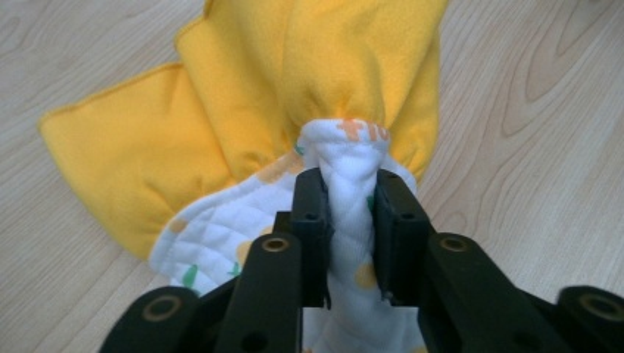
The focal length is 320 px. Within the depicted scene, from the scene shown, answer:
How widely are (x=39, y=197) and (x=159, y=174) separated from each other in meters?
0.085

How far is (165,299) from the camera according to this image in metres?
0.058

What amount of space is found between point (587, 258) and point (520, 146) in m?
0.066

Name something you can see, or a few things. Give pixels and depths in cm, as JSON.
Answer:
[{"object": "cloth", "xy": [352, 183], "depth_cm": 8.9}]

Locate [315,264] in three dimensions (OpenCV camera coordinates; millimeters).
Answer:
(1, 21, 76)

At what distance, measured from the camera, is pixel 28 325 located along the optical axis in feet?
0.487

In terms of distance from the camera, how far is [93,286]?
0.154m

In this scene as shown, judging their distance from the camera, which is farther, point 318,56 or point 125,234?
point 125,234

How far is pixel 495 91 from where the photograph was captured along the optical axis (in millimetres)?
187

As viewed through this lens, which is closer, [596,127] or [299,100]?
[299,100]

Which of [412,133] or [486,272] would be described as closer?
[486,272]

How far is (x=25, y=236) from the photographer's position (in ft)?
0.523

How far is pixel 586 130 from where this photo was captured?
0.181 meters

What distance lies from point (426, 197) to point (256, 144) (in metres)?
0.094

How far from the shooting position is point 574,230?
0.545 ft

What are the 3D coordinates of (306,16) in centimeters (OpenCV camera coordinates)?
(-0.1, -5.4, 10.7)

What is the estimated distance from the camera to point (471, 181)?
0.172 m

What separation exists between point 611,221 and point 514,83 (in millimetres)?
91
